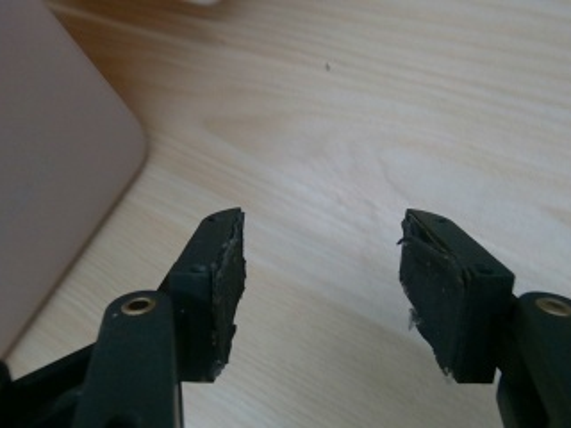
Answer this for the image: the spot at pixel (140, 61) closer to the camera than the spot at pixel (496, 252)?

No.

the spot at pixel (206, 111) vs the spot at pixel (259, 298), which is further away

The spot at pixel (206, 111).

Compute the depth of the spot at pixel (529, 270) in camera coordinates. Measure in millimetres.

141 millimetres.

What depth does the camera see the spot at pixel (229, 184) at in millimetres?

180 millimetres.

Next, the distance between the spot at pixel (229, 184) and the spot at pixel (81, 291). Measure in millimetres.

80 millimetres.

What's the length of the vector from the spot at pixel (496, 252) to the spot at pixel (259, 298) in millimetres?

93 millimetres.

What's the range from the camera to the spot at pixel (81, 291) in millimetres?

171 millimetres.

